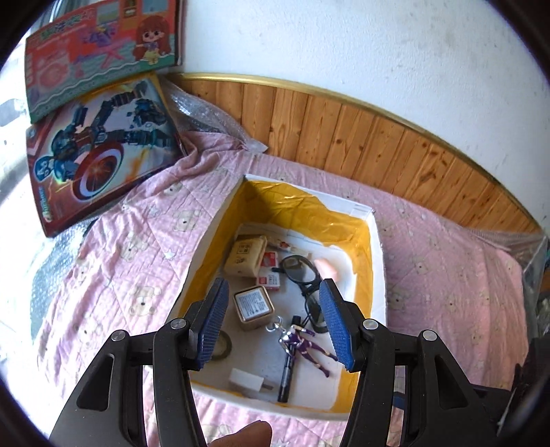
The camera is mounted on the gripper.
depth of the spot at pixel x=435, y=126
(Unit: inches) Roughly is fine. 16 inches
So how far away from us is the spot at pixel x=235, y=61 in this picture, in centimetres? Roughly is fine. 45 centimetres
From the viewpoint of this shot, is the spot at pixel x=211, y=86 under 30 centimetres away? nope
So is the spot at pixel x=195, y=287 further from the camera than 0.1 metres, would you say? yep
